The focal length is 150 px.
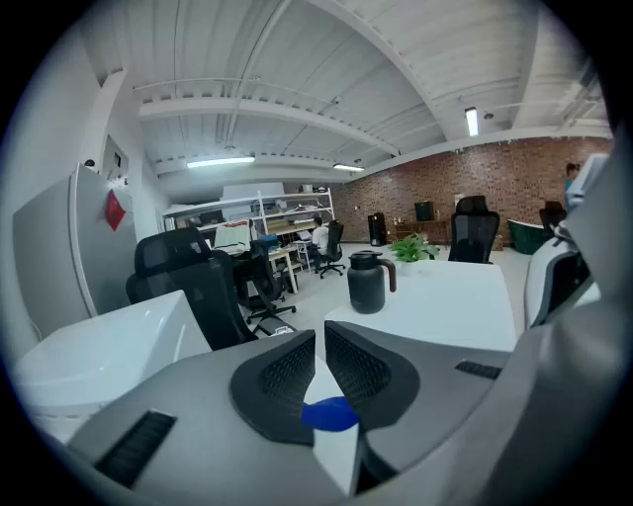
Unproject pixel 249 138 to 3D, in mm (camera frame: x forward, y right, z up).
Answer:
(2285, -1300, 2099)

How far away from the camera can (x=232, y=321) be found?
65.4cm

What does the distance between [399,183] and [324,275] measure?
3.72 m

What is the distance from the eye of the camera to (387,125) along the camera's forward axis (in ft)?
8.02

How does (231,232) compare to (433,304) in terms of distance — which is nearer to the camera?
(433,304)

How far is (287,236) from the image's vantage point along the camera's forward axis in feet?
12.18

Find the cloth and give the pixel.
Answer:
[329, 415]

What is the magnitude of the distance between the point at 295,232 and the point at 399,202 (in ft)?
11.17

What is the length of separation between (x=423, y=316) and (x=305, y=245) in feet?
9.74

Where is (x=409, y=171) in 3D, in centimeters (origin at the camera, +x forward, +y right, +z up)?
(382.5, 276.1, 239.2)

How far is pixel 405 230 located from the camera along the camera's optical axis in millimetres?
4358

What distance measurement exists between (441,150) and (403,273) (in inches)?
177.09

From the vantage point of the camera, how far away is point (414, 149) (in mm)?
3620

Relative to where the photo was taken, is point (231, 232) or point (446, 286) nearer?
point (446, 286)

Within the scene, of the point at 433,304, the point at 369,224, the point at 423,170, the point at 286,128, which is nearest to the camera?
the point at 433,304

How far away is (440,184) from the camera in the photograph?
3.27m

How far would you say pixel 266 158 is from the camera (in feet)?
10.24

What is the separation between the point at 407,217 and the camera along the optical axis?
424.2 centimetres
